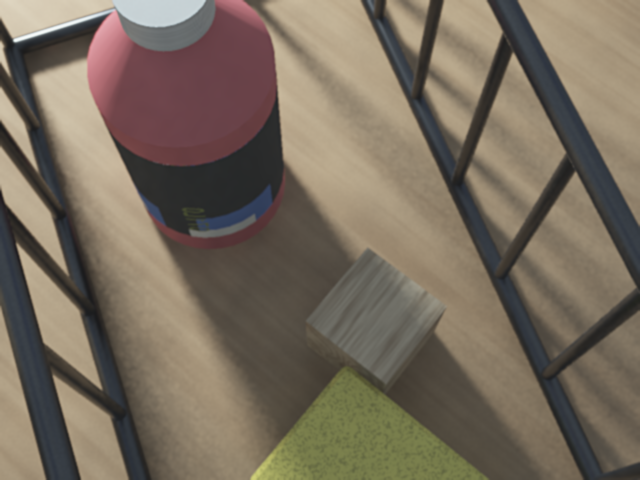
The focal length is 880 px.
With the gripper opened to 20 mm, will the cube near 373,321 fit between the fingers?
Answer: no
